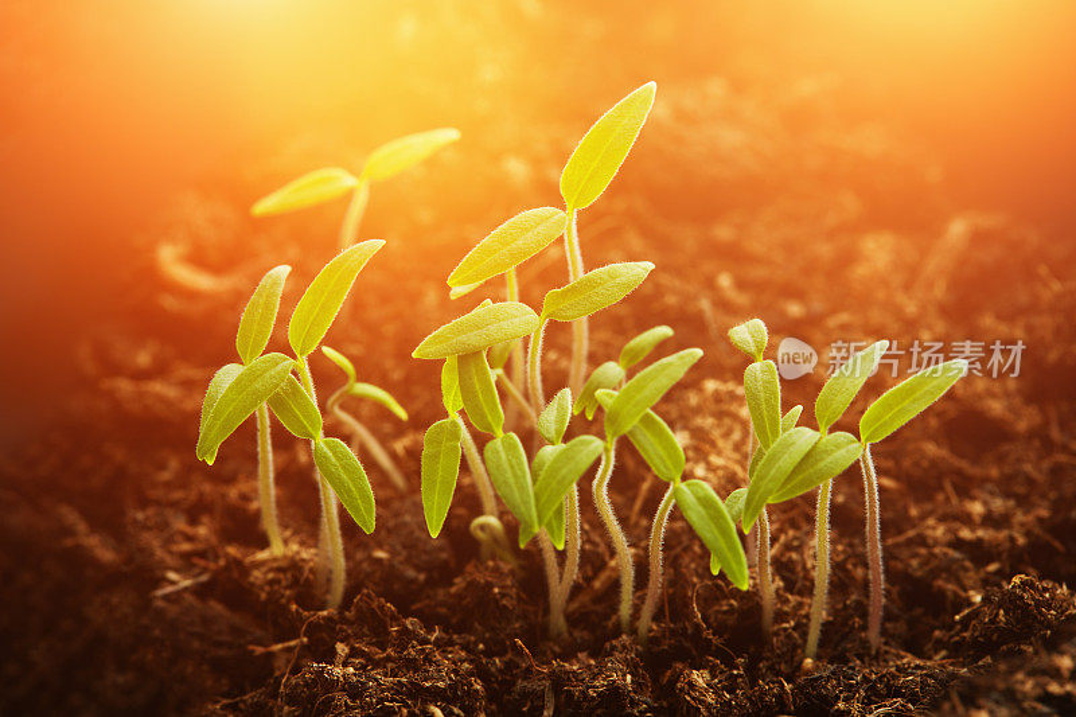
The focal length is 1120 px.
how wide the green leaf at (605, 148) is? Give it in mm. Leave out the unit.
7
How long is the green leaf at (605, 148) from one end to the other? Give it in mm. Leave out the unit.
23
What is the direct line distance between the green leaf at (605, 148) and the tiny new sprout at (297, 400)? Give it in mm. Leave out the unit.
62
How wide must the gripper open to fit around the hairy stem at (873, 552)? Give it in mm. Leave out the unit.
2
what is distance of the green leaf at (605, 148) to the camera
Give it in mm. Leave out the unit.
173
